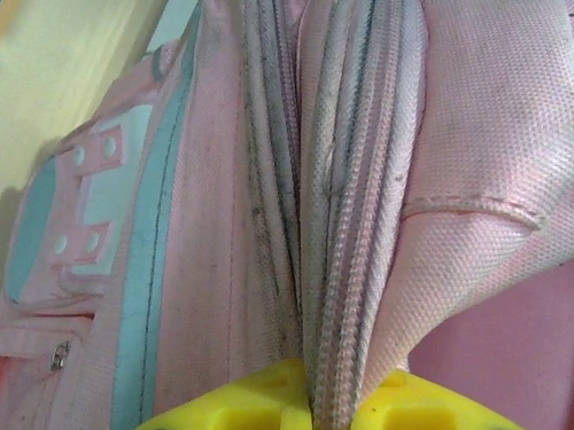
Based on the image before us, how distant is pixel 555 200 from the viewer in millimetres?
70

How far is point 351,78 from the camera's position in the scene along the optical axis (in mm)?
82

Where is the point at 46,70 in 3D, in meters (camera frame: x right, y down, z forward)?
(-0.223, -0.134, 0.432)

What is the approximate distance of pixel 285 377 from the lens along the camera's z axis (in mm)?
83

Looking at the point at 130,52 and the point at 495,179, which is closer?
the point at 495,179

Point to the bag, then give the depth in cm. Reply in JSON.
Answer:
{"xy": [486, 115], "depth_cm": 7.5}

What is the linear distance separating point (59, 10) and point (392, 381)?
0.476 meters

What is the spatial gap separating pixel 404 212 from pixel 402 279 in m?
0.011

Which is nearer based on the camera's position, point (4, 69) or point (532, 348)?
point (532, 348)

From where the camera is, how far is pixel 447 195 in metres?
0.071

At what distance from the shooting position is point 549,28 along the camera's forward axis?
7.8 centimetres

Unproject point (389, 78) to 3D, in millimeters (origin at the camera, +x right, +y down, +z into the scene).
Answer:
(18, -24, 80)

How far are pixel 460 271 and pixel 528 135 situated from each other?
2.4 cm

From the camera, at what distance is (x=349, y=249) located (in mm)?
71

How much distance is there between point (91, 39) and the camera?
457 millimetres

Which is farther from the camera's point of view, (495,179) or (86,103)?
(86,103)

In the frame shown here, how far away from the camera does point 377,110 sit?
7.8 cm

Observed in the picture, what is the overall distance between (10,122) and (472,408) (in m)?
0.458
